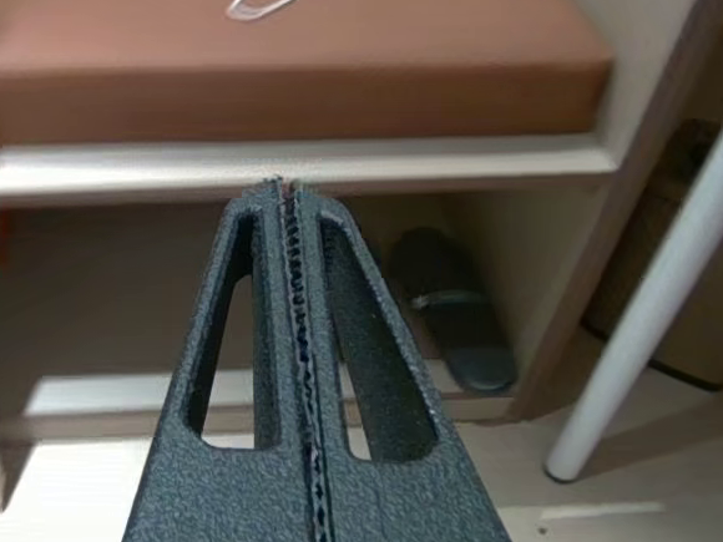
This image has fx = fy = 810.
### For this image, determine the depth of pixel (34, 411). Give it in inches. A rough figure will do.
It's about 37 in away.

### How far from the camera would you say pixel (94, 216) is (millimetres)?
Its depth is about 1168 mm.

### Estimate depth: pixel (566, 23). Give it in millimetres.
About 839 mm.

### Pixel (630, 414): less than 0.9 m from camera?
Nope.

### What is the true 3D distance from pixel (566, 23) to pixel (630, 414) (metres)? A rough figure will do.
That's roughly 0.56 m.

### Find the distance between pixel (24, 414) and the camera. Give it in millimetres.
946 mm.

